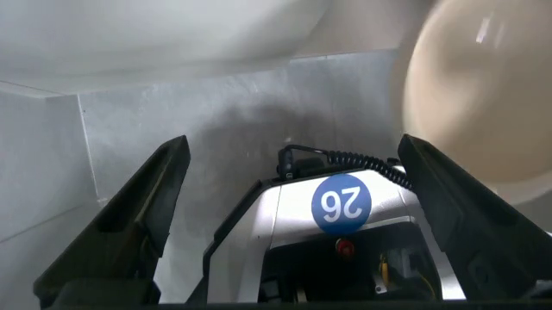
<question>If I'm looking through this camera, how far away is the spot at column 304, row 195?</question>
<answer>It's roughly 42.9 centimeters from the lens.</answer>
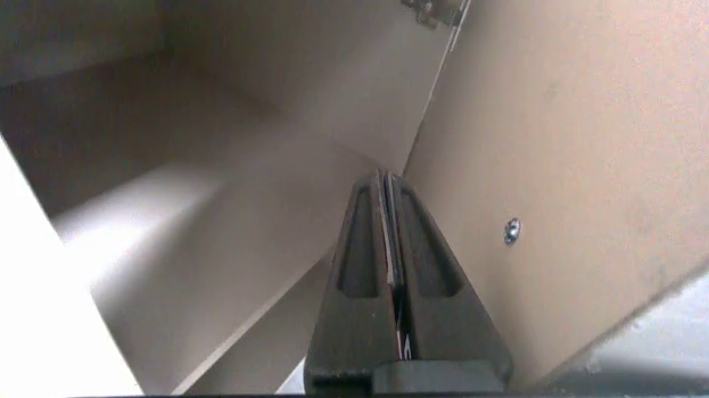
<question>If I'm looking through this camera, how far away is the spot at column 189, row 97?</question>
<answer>It's roughly 57.6 centimeters from the lens.</answer>
